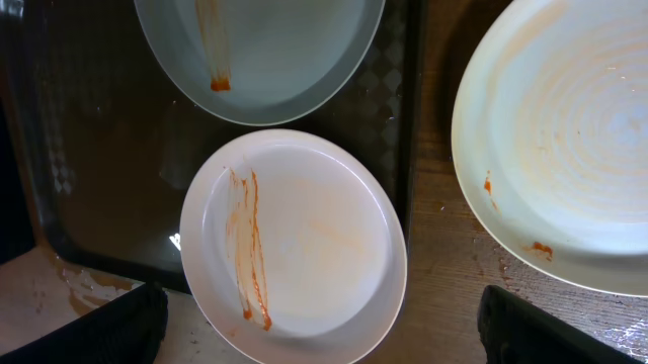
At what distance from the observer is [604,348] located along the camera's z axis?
61 mm

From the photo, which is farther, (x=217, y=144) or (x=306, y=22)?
(x=217, y=144)

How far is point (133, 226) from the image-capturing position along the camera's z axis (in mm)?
339

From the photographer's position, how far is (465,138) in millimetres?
201

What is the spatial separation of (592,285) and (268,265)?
0.22 meters

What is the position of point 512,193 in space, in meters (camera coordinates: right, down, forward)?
(0.121, 0.008, 0.206)

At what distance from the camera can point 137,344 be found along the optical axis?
0.08 m

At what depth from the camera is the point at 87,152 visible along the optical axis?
13.47 inches

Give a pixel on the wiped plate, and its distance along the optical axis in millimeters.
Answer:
(567,142), 191 millimeters

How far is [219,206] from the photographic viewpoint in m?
0.28

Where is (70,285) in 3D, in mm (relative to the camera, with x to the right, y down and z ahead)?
(-310, 130, 402)

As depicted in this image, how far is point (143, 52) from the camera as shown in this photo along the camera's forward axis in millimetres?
291

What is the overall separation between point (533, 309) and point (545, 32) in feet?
0.56

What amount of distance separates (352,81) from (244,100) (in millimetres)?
89

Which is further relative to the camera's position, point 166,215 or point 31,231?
point 31,231

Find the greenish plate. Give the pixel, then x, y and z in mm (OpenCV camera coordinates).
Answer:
(262, 51), at (-45, -99, 250)

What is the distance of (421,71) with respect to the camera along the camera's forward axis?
0.701 ft

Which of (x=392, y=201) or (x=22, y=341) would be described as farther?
(x=22, y=341)

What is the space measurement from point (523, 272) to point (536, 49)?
14.0 cm

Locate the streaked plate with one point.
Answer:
(303,252)
